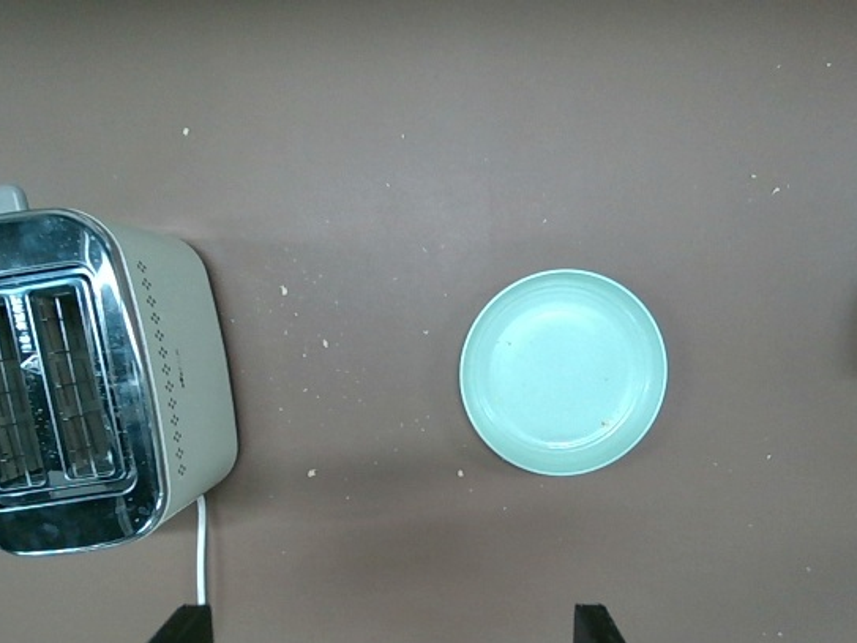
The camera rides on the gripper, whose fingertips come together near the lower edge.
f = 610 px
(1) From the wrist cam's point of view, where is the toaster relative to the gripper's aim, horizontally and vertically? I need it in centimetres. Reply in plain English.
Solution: 26.0 centimetres to the left and 5.9 centimetres up should do it.
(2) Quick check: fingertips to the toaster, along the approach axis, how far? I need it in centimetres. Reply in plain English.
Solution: 29.9 centimetres ahead.
